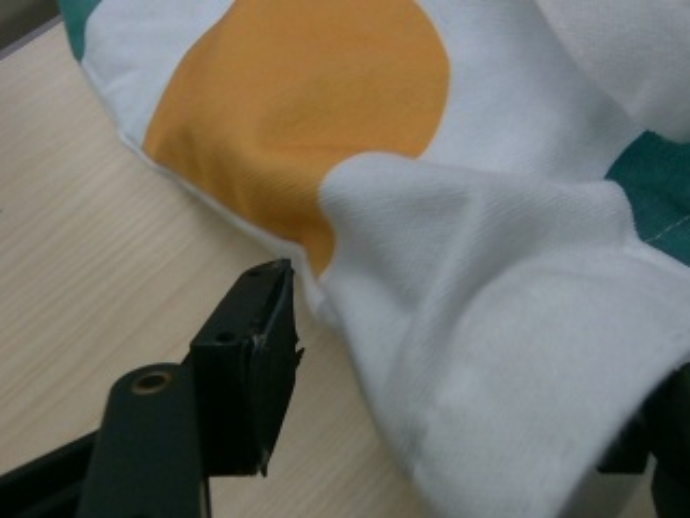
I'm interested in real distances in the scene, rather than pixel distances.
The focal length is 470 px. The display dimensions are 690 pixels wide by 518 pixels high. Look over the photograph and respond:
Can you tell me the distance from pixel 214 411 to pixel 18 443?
5.99 inches

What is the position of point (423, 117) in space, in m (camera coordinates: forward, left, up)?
(0.174, -0.030, 0.053)

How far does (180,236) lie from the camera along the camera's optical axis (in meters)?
0.216

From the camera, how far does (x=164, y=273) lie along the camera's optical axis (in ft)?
0.674

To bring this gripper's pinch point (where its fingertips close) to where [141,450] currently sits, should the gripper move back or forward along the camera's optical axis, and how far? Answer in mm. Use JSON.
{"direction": "back", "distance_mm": 53}

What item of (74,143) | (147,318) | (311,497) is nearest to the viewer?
(311,497)

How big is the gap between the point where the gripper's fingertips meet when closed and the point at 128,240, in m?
0.162

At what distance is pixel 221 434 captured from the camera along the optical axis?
7.5 centimetres

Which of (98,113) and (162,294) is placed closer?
(162,294)

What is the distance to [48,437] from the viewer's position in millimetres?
177

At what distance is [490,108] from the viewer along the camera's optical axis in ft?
0.550

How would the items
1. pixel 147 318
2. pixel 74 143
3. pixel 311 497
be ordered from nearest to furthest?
pixel 311 497 < pixel 147 318 < pixel 74 143

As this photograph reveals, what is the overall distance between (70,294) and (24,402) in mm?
48

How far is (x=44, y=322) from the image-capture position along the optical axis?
8.29 inches

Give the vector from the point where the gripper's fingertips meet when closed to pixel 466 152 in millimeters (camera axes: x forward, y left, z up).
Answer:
(52, -27, 46)

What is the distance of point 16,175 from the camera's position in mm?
283

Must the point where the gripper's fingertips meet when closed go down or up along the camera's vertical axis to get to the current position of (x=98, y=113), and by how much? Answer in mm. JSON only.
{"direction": "up", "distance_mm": 97}

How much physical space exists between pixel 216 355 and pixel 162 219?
16.8cm

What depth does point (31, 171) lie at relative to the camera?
280 mm

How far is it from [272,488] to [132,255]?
12.6cm

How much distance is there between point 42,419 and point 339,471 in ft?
0.393

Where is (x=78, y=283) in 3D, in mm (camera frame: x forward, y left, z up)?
(218, 120, -11)

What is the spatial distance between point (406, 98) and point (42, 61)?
31.7cm

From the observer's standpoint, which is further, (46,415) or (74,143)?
(74,143)

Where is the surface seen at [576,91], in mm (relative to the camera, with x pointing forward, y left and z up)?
(164, -84, 60)

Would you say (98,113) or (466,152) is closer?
(466,152)

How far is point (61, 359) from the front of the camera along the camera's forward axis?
0.196 meters
